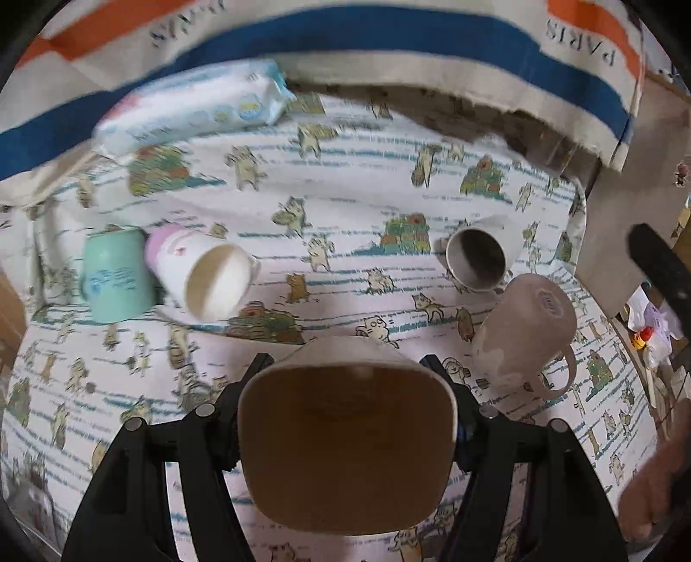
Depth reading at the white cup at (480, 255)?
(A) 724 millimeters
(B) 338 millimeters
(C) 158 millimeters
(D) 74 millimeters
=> (B)
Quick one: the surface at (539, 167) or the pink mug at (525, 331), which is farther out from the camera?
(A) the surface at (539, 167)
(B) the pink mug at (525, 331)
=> (A)
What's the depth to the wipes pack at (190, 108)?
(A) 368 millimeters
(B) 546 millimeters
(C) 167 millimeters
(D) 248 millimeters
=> (C)
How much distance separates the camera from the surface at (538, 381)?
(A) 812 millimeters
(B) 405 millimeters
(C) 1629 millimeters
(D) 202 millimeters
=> (D)
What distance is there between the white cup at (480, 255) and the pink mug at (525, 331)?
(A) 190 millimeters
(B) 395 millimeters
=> (A)
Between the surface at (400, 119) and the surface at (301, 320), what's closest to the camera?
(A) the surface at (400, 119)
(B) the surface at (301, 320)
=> (B)
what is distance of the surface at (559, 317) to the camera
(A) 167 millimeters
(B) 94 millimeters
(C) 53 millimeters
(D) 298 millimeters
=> (A)
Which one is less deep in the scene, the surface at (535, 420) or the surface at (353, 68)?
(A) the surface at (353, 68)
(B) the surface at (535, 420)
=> (B)
